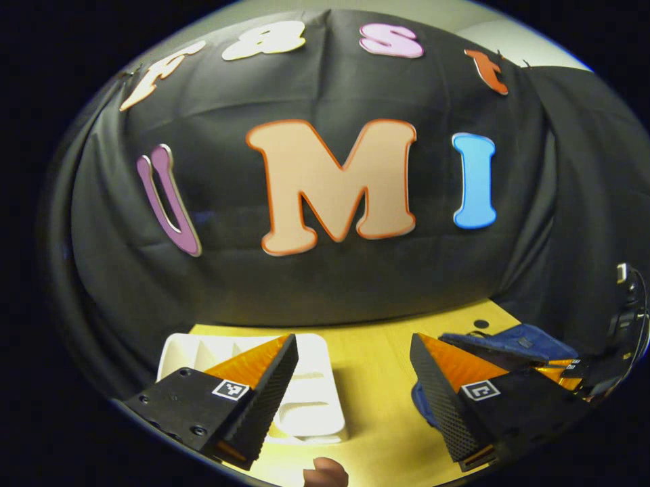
Measured in 3D, the distance from point (x=326, y=295) to point (x=492, y=254) is five hundred millimetres.
Between point (x=499, y=187) and point (x=319, y=304), the distance is six hundred five millimetres.
The real-world distance between point (x=405, y=366) and point (x=376, y=263) is approximately three hundred twenty-seven millimetres.
Measured from the camera, point (x=405, y=366) is four hundred fifty millimetres away.
The depth of point (x=499, y=187) is four hundred thirty-five millimetres.
Point (x=326, y=295) has a depth from the camera of five hundred eight millimetres.
